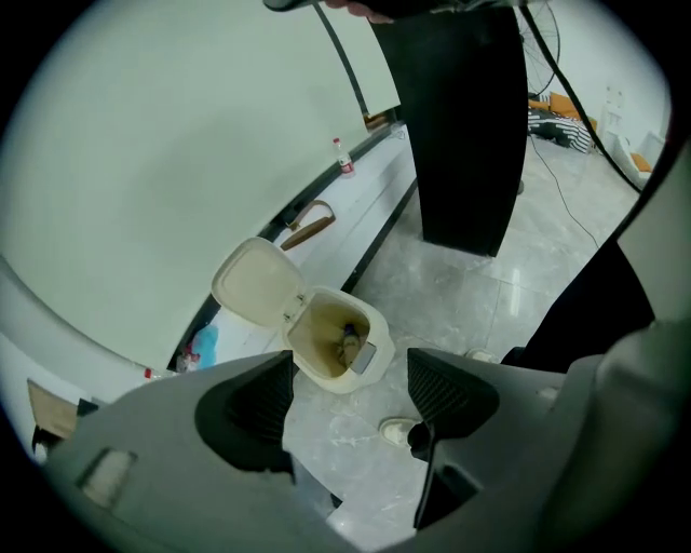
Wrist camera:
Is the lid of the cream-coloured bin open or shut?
Open

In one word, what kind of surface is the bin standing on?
Floor

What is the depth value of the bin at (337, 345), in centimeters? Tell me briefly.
That's 65.5 centimetres.

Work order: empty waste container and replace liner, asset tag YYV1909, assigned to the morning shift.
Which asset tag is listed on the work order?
YYV1909

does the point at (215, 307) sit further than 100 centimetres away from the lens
No.

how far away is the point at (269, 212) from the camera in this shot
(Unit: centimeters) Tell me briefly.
The camera is 61.2 centimetres from the point at (269, 212).

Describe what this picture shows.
A wide-angle view past a gripper's jaws shows a cream bin on a shiny grey floor, beside a white ledge with a bottle on it and a tall black panel.

